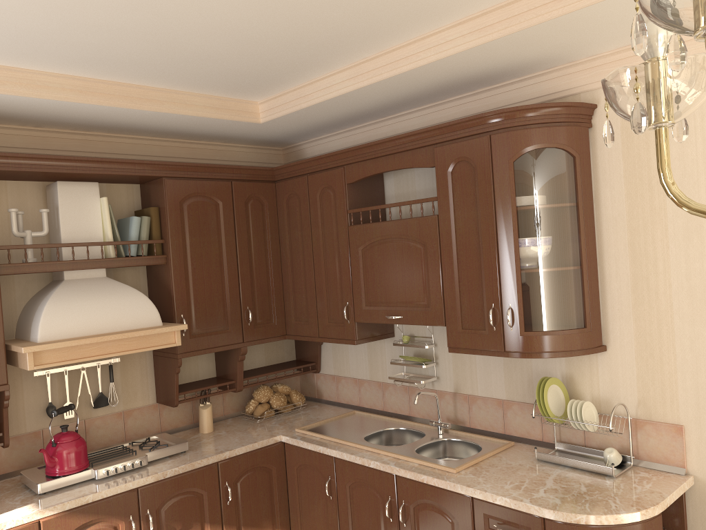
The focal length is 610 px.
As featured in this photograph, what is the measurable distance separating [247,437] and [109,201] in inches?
57.6

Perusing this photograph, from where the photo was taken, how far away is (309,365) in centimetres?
389

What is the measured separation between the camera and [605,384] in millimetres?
2569

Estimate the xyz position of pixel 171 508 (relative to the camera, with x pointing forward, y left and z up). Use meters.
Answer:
(2.82, 0.84, -1.12)

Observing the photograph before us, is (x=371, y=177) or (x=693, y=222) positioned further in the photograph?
(x=371, y=177)

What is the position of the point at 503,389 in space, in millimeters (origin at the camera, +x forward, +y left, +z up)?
(2938, -724, -598)

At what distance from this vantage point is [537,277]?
2.49 metres

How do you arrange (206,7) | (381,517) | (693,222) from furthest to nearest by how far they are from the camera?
(381,517) → (693,222) → (206,7)

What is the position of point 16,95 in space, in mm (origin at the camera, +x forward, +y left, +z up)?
(2457, 1351, 680)

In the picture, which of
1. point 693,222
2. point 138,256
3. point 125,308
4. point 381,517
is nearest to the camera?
point 693,222

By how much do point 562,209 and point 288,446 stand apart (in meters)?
1.84

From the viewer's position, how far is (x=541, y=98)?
2687mm

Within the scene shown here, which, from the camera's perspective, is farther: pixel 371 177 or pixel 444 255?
pixel 371 177

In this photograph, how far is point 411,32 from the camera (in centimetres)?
235

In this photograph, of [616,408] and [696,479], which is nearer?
[696,479]

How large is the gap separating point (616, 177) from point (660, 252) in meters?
0.35

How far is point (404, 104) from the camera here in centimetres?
307

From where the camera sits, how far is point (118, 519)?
2648 mm

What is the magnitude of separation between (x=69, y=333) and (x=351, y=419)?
155 cm

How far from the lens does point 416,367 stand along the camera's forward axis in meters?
3.34

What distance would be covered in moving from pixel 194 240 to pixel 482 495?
6.34ft

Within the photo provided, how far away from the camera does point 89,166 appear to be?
9.50ft

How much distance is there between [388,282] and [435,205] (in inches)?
19.2
